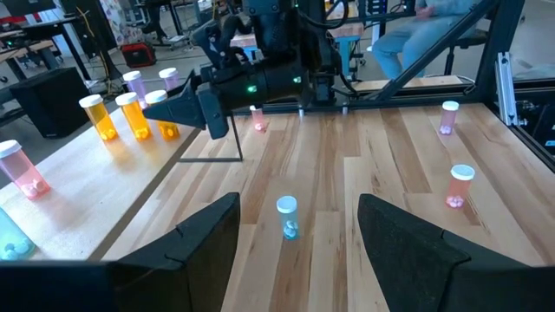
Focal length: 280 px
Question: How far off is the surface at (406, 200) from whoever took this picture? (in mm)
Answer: 427

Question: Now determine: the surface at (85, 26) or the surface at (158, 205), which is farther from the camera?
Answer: surface at (85, 26)

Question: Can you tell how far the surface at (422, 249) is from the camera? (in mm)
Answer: 68

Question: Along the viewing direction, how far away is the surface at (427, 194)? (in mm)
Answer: 431

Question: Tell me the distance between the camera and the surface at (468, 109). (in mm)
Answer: 619

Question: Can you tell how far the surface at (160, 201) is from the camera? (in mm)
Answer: 508

